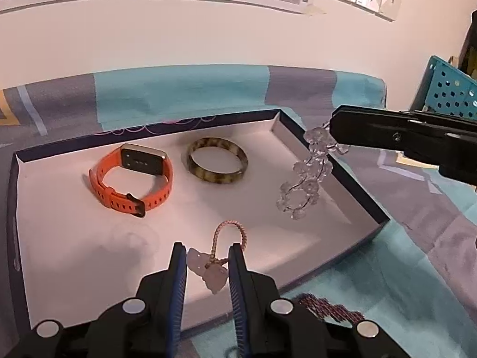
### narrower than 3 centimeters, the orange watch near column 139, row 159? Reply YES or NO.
NO

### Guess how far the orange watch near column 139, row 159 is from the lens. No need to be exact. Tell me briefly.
The z-distance from the camera to the orange watch near column 139, row 159 is 25 centimeters.

